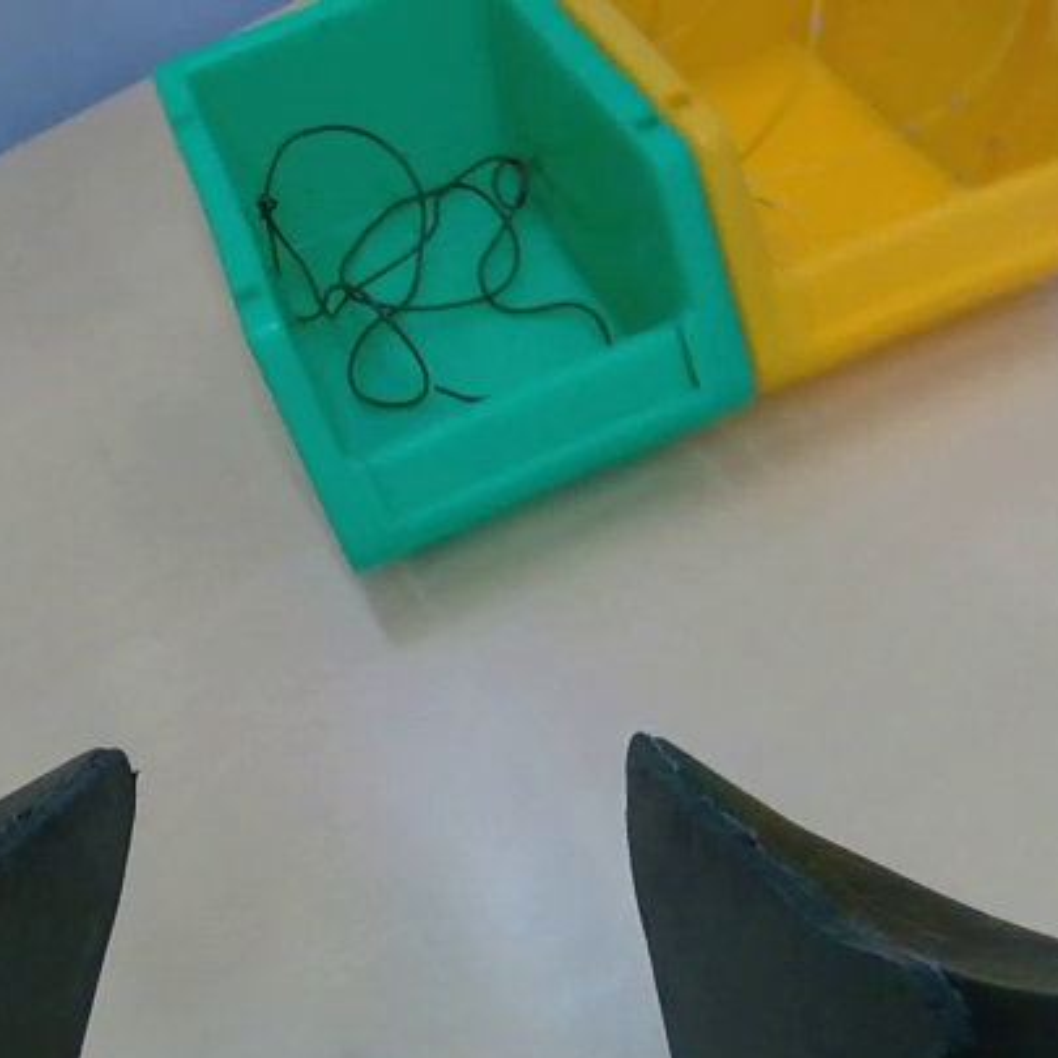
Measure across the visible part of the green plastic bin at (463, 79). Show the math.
Physical size ≈ 12.0 cm
Opposite edges: (243, 328), (680, 141)
Size in the image = √((680 - 243)² + (328 - 141)²) = 475 px
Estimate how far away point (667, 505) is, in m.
0.299
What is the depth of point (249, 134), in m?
0.345
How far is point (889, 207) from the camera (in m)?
0.331
